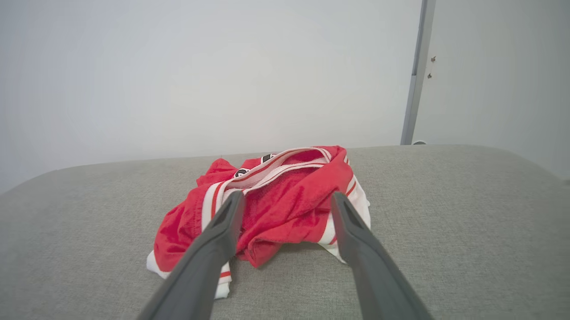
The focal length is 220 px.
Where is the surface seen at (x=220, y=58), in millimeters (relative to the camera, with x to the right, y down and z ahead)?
(-140, -227, 488)

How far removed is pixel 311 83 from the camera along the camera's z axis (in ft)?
1.643

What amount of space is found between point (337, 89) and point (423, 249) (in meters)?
0.392

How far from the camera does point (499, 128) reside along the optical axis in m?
0.559

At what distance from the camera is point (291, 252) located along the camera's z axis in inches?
8.25

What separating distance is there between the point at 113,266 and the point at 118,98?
48.7cm

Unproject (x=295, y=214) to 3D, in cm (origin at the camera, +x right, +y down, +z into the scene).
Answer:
(1.0, 4.5, 17.9)

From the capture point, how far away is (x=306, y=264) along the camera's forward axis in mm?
198

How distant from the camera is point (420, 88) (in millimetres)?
521

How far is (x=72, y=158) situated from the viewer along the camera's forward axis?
2.138 feet

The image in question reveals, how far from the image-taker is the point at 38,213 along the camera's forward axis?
0.341 metres

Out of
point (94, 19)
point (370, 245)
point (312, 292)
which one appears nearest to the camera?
point (370, 245)

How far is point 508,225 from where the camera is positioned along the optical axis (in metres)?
0.207

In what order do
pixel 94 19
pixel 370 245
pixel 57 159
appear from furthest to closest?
pixel 57 159, pixel 94 19, pixel 370 245

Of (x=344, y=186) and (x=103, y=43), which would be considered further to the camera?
(x=103, y=43)

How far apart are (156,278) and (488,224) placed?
1.086 feet

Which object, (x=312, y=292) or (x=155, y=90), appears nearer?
(x=312, y=292)

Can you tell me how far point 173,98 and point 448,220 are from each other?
587mm

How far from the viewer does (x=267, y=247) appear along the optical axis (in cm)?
18.0

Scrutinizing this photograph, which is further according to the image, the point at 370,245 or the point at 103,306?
the point at 103,306

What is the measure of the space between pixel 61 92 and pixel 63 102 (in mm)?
29

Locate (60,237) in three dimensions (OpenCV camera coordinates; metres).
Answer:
(-0.297, 0.104, 0.279)

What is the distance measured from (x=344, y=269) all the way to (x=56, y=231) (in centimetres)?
38.2
